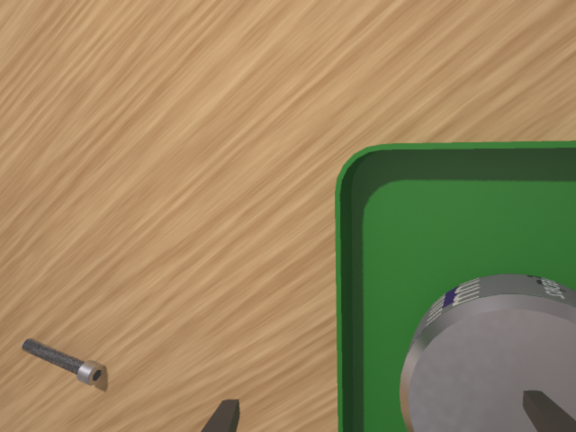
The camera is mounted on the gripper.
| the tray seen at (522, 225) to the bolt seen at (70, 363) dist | 25 centimetres. |
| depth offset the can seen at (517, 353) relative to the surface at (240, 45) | -6 centimetres. |
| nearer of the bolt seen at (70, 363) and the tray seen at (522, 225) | The tray. |
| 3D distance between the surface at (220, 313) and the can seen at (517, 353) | 14 centimetres. |
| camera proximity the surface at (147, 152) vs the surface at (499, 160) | The surface at (499, 160). |
